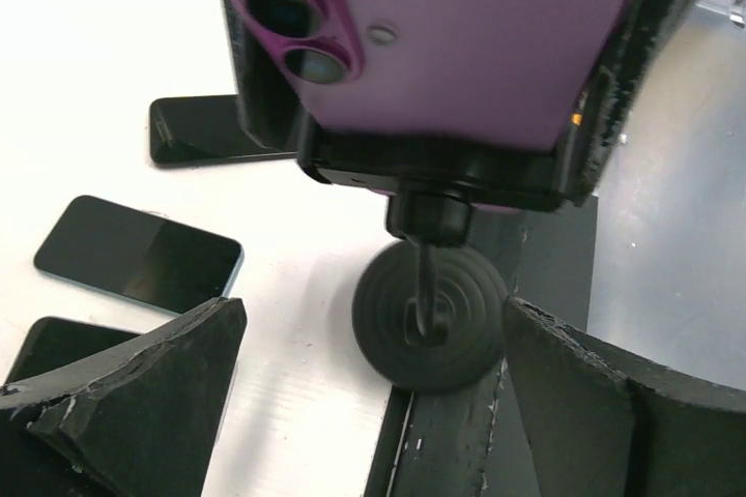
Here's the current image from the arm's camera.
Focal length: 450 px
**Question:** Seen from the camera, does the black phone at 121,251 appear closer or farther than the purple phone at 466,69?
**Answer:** farther

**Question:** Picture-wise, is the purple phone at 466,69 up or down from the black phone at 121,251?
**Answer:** up

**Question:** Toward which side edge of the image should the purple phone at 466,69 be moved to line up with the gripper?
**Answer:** left

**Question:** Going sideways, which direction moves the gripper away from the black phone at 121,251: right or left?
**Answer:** right

